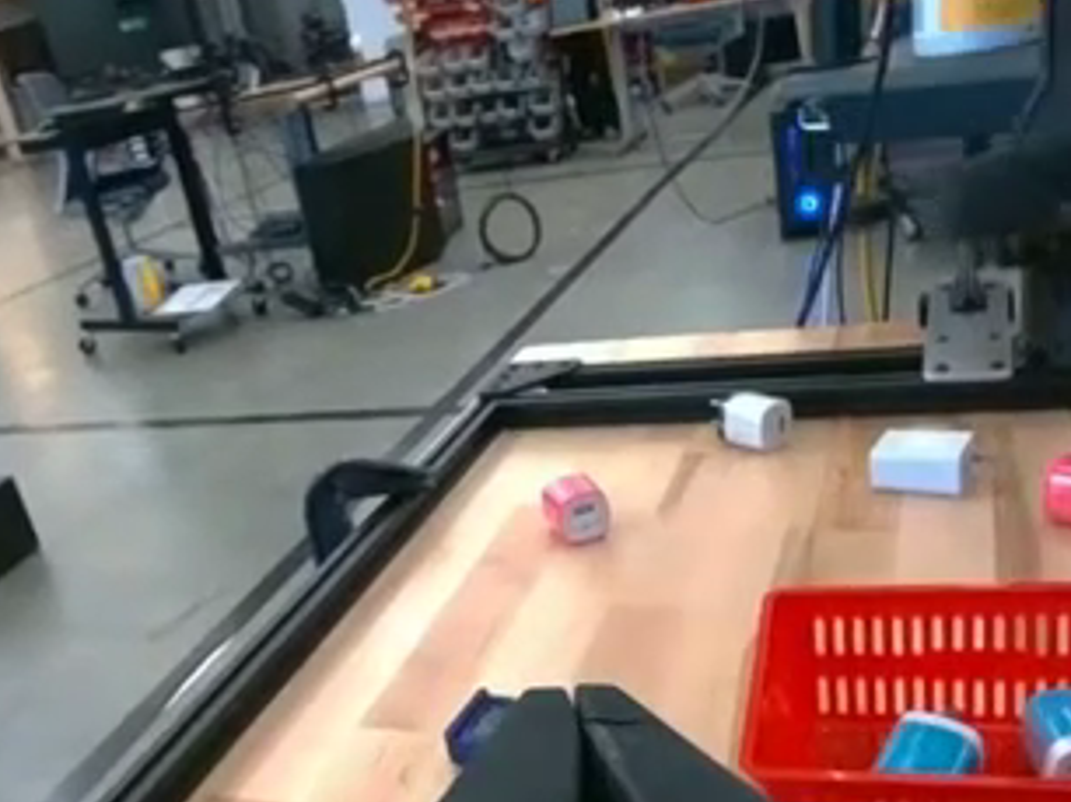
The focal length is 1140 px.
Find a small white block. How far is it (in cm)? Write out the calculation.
Position in the image: (922, 457)
Edge pixels: (869, 464), (967, 464)
Span in pixels = 967 − 869 = 98 px
Physical span ≈ 4.9 cm
Depth = focal length × physical span / span in pixels = 1140 × 4.9 / 98 = 57.0 cm
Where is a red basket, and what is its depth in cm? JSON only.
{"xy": [873, 656], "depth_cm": 43.2}
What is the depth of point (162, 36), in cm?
367.3
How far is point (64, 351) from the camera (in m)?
4.538
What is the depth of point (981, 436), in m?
0.651
